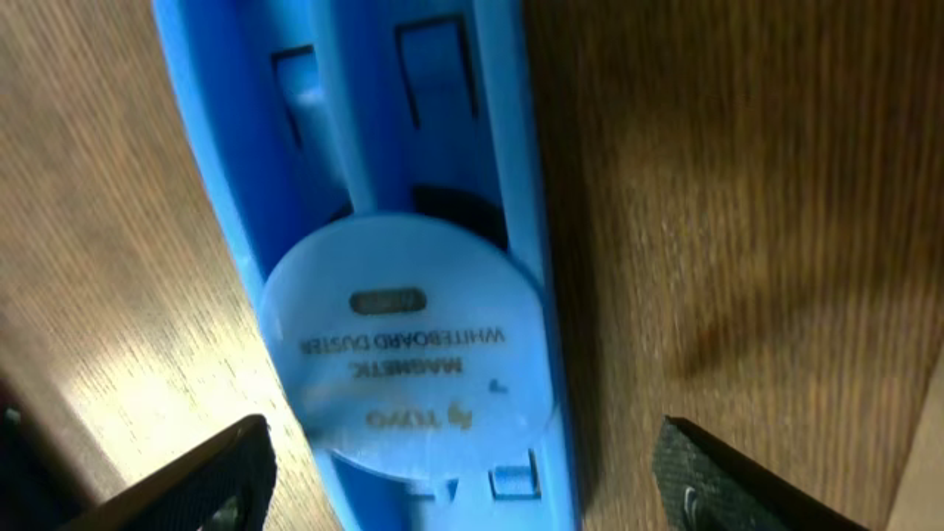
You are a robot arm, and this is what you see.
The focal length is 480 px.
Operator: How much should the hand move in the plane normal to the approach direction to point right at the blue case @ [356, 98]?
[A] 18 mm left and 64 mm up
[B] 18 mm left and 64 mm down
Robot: [A] 18 mm left and 64 mm up
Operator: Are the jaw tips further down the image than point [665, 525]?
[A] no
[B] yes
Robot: [A] no
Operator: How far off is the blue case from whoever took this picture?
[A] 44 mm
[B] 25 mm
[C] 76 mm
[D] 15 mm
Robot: [C] 76 mm
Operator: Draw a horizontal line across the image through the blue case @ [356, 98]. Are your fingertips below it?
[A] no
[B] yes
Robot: [B] yes
